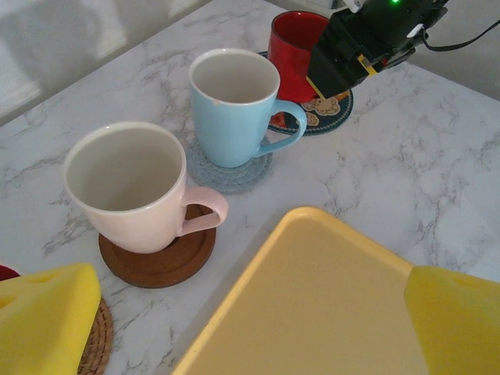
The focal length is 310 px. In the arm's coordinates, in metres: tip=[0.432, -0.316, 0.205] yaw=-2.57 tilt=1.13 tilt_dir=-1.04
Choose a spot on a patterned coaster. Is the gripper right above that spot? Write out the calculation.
Patterned coaster: at (328, 113)
Spot straight below the gripper: (228, 353)
Gap right in the picture ~ 0.120 m
Gap up in the picture ~ 0.294 m
Picture right, in the arm's axes = (cos(yaw), sin(yaw)) = (cos(-2.57), sin(-2.57)) = (-0.841, -0.541)
Picture up, in the arm's axes = (-sin(yaw), cos(yaw)) = (0.541, -0.841)
Move = gap right * picture right + gap up * picture up = 0.120 * (-0.841, -0.541) + 0.294 * (0.541, -0.841) = (0.058, -0.312) m
Target = tip + move = (0.432, -0.316) + (0.058, -0.312) = (0.490, -0.628) m
Distance to move = sqrt(0.058**2 + (-0.312)**2) = 0.317 m
Lined up (within 0.02 m)? 0.317 >= 0.02, so no
